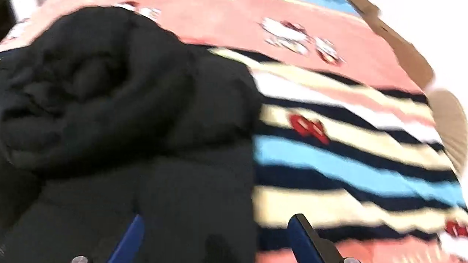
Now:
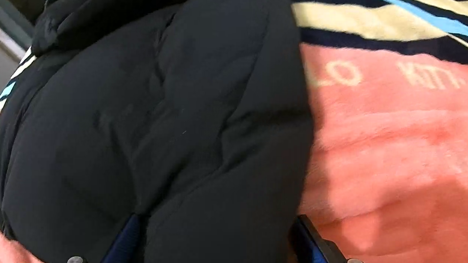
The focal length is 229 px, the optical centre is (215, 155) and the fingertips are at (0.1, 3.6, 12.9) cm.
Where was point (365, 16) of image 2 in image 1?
[313, 205]
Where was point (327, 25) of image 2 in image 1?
[280, 222]
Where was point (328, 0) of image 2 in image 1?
[287, 183]
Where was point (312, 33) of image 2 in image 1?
[267, 236]
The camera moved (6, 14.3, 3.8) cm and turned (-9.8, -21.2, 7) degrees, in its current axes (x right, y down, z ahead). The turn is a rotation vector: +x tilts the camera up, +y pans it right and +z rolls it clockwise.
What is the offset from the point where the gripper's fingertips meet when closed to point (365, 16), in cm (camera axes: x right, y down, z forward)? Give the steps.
In image 1: (313, 205)
Lens distortion: too large to triangulate
Estimated depth ≈ 16.3 cm
Right of the camera ≈ 15.2 cm
Down from the camera ≈ -14.1 cm
Offset = (right, down, depth) − fingertips = (15.2, -14.1, 16.3) − (0.1, 3.6, 12.9) = (15.1, -17.7, 3.4) cm
If I closed now, would that point be between the fingertips? no
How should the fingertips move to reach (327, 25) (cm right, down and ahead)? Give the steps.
In image 1: (280, 222)
Lens distortion: too large to triangulate
Estimated depth ≈ 16.9 cm
Right of the camera ≈ 10.5 cm
Down from the camera ≈ -12.1 cm
Offset = (right, down, depth) − fingertips = (10.5, -12.1, 16.9) − (0.1, 3.6, 12.9) = (10.4, -15.7, 4.0) cm
If I closed now, would that point be between the fingertips? no
